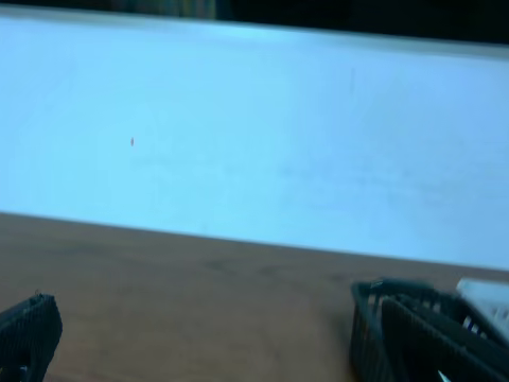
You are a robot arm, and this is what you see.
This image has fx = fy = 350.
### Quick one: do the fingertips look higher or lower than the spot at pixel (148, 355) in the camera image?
Higher.

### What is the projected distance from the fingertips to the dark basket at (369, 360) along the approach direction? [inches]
Around 6.2 in.

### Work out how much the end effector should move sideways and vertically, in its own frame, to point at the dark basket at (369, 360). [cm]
Right 15.2 cm, then down 22.3 cm.

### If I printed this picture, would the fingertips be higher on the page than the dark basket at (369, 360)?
Yes.

